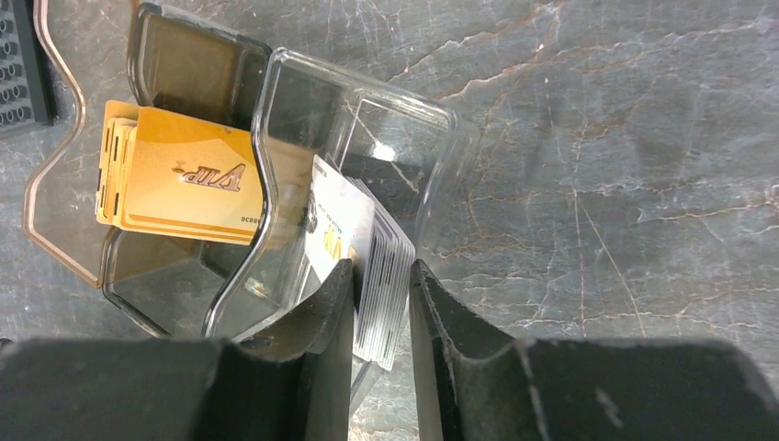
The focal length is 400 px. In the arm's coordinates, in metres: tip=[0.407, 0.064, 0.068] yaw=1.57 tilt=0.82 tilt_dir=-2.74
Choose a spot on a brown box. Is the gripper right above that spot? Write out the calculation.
Brown box: pixel (184, 65)
Spot straight below the gripper: (383, 266)
Offset right in the picture ≈ -0.117 m
Offset up in the picture ≈ 0.087 m
Picture right, in the arm's axes = (cos(yaw), sin(yaw)) = (cos(1.57), sin(1.57)) = (0.001, 1.000)
Picture up, in the arm's axes = (-sin(yaw), cos(yaw)) = (-1.000, 0.001)
Move = offset right × picture right + offset up × picture up = -0.117 × (0.001, 1.000) + 0.087 × (-1.000, 0.001) = (-0.087, -0.117) m
New position = tip + move = (0.407, 0.064) + (-0.087, -0.117) = (0.320, -0.053) m
Length of the move = √((-0.087)² + (-0.117)²) = 0.146 m
Lined up (within 0.02 m)? 0.146 ≥ 0.02, so no
